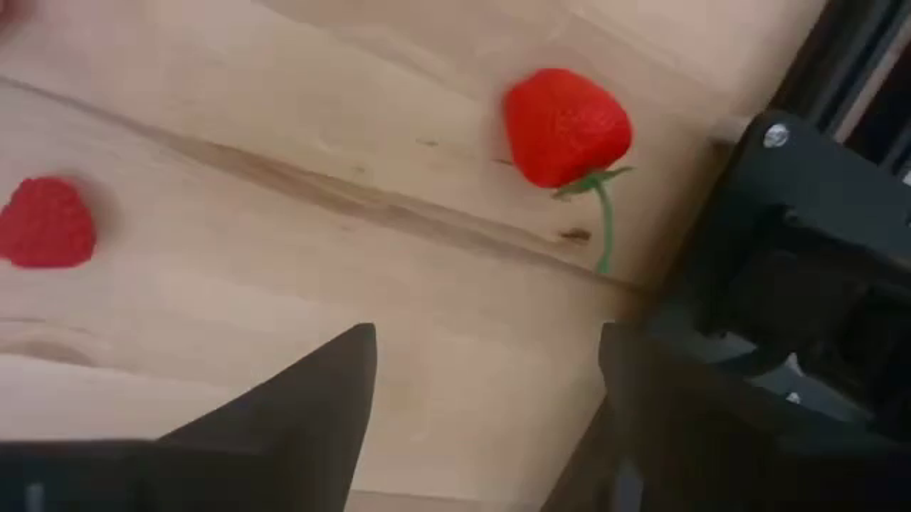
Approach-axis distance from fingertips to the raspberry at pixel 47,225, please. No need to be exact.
0.04 meters
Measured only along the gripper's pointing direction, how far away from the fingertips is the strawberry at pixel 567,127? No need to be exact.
0.06 meters
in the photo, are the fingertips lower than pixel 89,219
Yes
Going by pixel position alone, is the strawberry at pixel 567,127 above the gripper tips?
Yes
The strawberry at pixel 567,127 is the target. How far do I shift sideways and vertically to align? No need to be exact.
Right by 0.03 meters and up by 0.04 meters
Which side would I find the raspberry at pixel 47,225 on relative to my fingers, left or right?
Left
